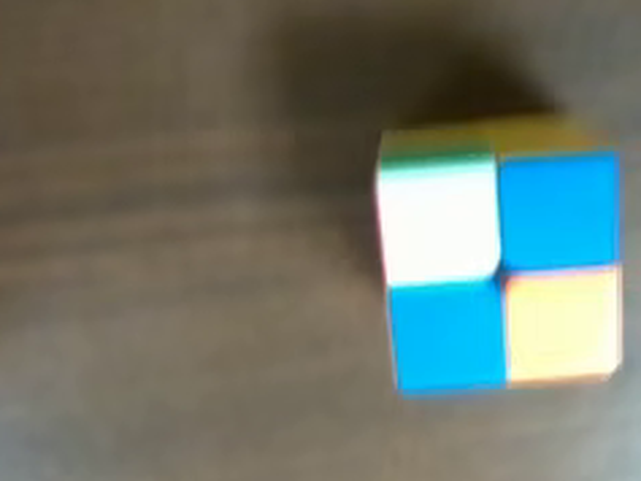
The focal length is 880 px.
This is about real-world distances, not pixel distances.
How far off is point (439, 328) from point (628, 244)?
0.073 meters

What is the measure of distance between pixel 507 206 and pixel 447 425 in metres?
0.093

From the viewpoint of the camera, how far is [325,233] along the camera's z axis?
0.775 feet

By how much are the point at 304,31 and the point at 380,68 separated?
0.021 m

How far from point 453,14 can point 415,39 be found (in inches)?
0.44

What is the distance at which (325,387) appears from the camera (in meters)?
0.249

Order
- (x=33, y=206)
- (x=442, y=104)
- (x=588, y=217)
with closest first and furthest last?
1. (x=588, y=217)
2. (x=442, y=104)
3. (x=33, y=206)

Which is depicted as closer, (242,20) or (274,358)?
(242,20)

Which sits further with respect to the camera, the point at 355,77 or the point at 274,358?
the point at 274,358

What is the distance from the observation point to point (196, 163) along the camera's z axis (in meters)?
0.235

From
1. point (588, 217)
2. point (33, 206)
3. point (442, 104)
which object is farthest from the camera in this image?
point (33, 206)

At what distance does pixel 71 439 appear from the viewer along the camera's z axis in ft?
0.858

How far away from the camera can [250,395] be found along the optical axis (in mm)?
252

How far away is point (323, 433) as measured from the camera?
9.95 inches

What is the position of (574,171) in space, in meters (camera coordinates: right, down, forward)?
(0.052, -0.014, 0.173)

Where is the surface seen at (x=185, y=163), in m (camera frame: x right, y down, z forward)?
(-0.034, -0.020, 0.235)

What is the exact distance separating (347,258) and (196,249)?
4.0 cm

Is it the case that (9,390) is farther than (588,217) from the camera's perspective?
Yes

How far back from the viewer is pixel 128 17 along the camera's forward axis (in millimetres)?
227

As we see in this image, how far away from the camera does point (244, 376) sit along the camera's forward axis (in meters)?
0.250

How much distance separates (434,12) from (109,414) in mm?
143

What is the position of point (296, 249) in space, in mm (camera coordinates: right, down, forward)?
(-5, 3, 238)

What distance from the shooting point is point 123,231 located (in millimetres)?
242
